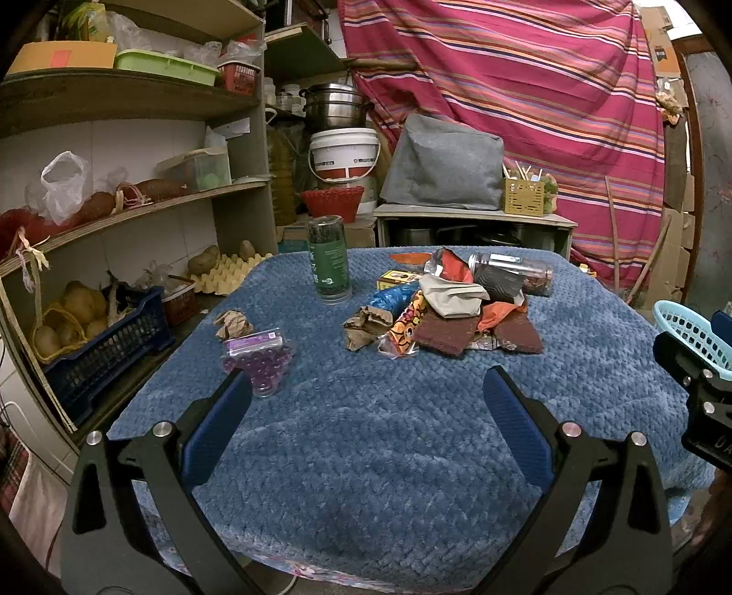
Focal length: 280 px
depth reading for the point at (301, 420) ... 22.4 centimeters
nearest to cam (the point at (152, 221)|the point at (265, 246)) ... The point at (152, 221)
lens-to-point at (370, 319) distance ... 30.3 centimeters
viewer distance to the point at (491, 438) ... 18.8 centimeters
